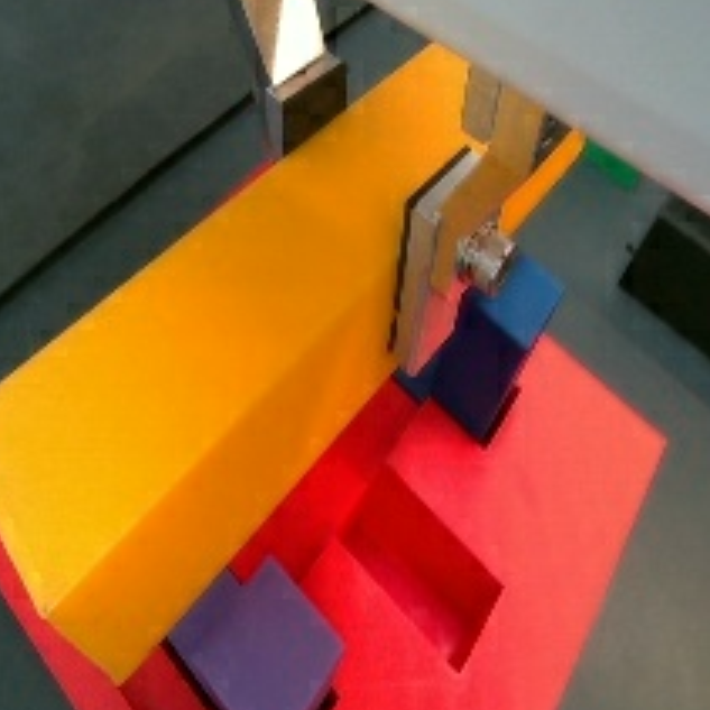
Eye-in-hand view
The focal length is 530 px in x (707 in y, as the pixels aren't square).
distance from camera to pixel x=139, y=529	8.5 cm
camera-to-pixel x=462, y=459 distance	23.4 cm
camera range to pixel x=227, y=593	14.4 cm
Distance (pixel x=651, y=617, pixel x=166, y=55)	38.4 cm
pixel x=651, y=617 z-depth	26.9 cm
